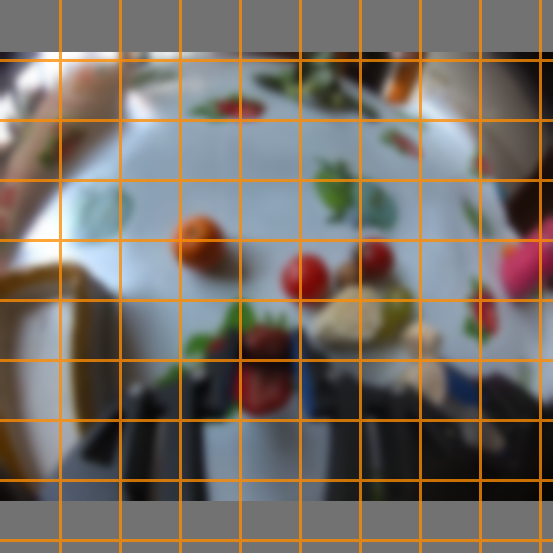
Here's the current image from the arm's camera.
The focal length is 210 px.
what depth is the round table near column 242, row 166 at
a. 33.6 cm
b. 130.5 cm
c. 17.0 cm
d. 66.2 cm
c
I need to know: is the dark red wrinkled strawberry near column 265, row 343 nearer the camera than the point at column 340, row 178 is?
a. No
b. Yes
b
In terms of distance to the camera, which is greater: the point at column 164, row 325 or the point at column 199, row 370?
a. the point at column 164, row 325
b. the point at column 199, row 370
a
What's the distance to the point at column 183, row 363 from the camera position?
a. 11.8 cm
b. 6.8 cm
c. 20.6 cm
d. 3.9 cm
a
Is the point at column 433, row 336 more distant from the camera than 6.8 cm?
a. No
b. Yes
b
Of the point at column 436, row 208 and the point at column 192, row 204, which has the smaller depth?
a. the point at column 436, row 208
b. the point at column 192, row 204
b
